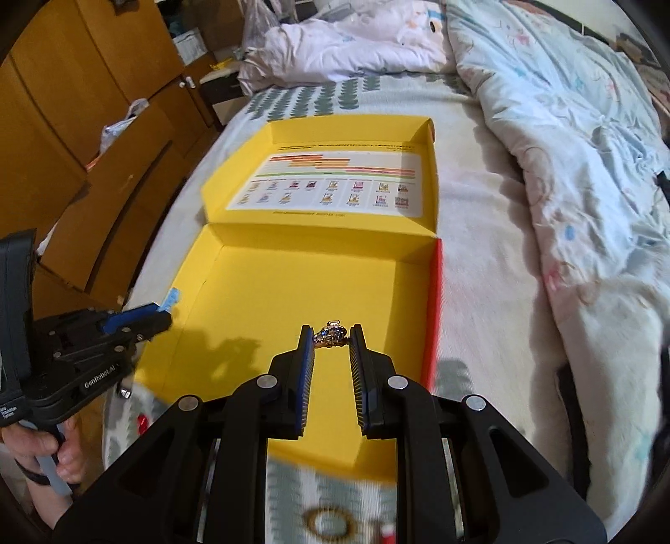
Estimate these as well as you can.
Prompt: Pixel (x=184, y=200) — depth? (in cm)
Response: around 48.2 cm

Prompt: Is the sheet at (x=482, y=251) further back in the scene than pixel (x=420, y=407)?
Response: yes

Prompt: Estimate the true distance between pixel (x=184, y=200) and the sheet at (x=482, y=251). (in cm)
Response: around 56.1 cm

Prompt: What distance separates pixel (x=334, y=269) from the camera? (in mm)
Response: around 328 mm

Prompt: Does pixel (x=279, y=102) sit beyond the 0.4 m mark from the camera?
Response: yes

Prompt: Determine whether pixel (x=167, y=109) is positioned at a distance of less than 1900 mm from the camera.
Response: yes

